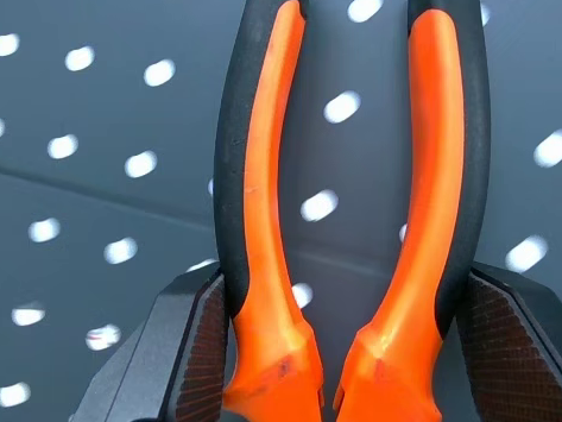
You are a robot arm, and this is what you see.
In camera coordinates, point (83,353) has a depth of 12.5 cm.
In camera coordinates, point (113,121) has a depth of 13.0 cm.
In camera coordinates, point (103,86) has a depth of 13.4 cm.
In camera coordinates, point (144,171) has a depth of 12.6 cm.
In camera coordinates, point (207,388) has a depth of 7.4 cm.
In camera coordinates, point (427,276) has a depth of 8.5 cm.
The depth of point (327,212) is 11.4 cm.
